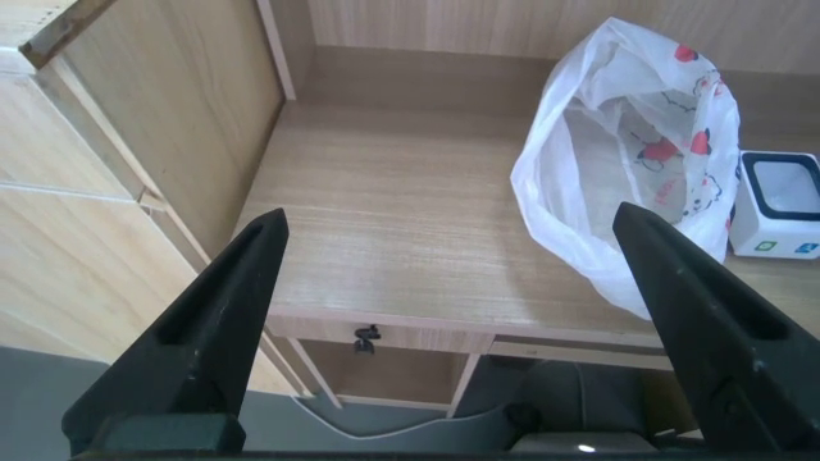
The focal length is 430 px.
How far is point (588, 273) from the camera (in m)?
0.395
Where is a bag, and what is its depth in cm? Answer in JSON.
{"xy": [633, 136], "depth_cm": 58.2}
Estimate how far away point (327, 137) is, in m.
0.586
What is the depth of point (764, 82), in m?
0.671
